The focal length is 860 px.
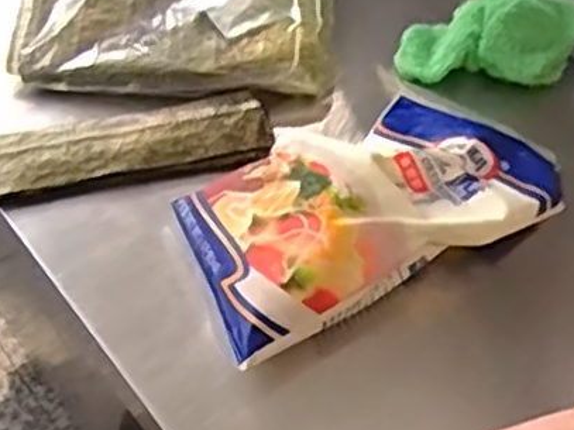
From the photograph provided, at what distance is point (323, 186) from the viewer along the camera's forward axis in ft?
1.626

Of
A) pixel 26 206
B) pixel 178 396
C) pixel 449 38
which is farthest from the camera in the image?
pixel 449 38

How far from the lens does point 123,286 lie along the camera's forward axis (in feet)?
1.718

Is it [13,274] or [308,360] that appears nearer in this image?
[308,360]

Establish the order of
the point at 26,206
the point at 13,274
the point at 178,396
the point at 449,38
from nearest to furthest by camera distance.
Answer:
the point at 178,396
the point at 26,206
the point at 449,38
the point at 13,274

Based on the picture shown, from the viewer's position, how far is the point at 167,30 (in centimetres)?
62.2

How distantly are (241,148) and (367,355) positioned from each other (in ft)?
0.561

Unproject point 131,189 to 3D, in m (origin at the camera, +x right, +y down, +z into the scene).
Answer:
(-0.103, -0.017, 0.565)

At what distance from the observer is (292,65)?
1.980ft

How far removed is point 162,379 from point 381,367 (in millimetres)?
123

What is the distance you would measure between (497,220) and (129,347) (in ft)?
0.743

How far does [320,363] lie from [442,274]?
9.6cm

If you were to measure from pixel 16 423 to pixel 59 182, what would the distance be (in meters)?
0.900

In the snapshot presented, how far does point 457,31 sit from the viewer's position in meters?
0.633

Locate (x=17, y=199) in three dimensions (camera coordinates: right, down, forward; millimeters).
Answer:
(-180, -11, 561)

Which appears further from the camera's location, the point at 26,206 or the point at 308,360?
the point at 26,206

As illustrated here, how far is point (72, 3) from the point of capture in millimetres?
633

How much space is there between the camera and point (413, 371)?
1.591 feet

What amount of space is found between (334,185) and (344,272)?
5.2 cm

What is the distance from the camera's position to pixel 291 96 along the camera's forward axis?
0.616 meters

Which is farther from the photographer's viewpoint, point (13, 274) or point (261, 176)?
point (13, 274)

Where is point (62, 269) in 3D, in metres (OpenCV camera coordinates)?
(-0.140, 0.034, 0.529)

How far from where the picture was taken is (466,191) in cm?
53.6
